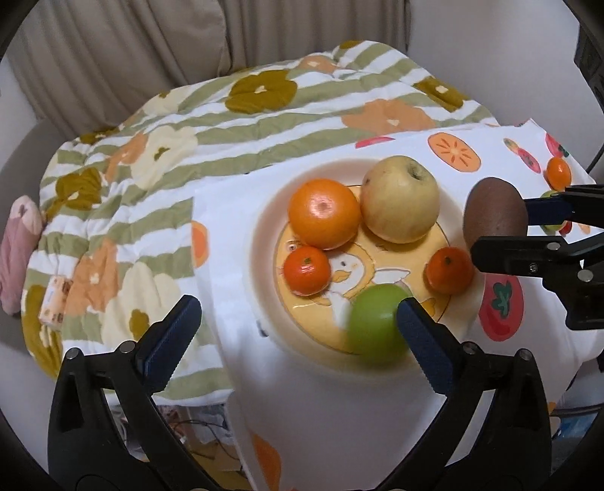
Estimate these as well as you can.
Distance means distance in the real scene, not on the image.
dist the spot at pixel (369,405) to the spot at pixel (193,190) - 567 millimeters.
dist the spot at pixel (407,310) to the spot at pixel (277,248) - 128 millimeters.
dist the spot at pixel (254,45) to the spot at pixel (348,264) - 1183 millimeters.
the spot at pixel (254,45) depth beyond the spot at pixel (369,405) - 723 millimeters.
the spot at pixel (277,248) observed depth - 202 millimeters.
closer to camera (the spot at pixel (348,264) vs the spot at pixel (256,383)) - The spot at pixel (256,383).
